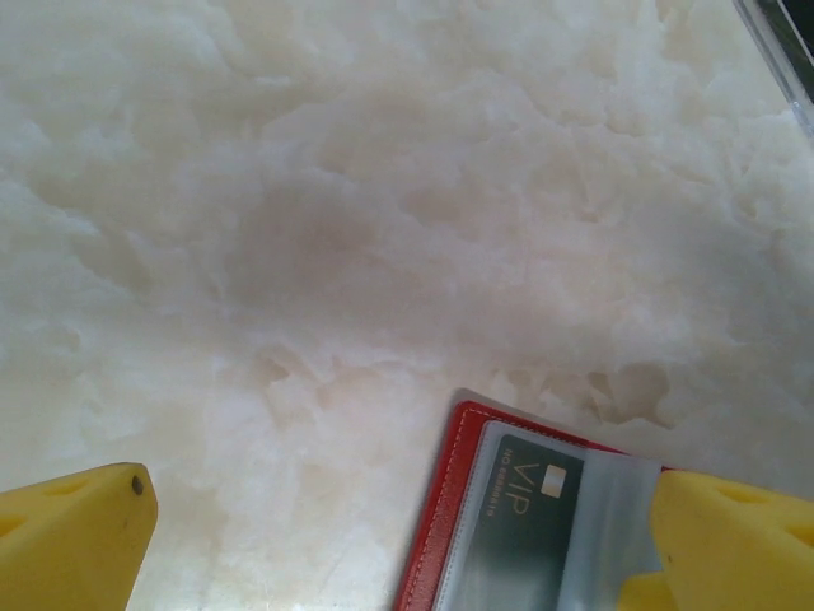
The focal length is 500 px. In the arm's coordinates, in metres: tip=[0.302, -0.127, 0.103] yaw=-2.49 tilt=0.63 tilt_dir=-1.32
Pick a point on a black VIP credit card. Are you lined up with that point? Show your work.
Black VIP credit card: pixel (518, 544)
Where the gripper would land if lowered straight down: (332, 432)
Offset right in the image ≈ 0.068 m
Offset up in the image ≈ -0.041 m
Image right, in the arm's axes = (cos(yaw), sin(yaw)) = (cos(-2.49), sin(-2.49)) = (-0.795, -0.606)
Image up, in the arm's axes = (-sin(yaw), cos(yaw)) = (0.606, -0.795)
Move = offset right * image right + offset up * image up = 0.068 * (-0.795, -0.606) + (-0.041) * (0.606, -0.795) = (-0.079, -0.009) m
New position = tip + move = (0.302, -0.127) + (-0.079, -0.009) = (0.223, -0.136) m
Distance to move = sqrt((-0.079)^2 + (-0.009)^2) = 0.080 m
Lined up (within 0.02 m)? 0.080 >= 0.02, so no
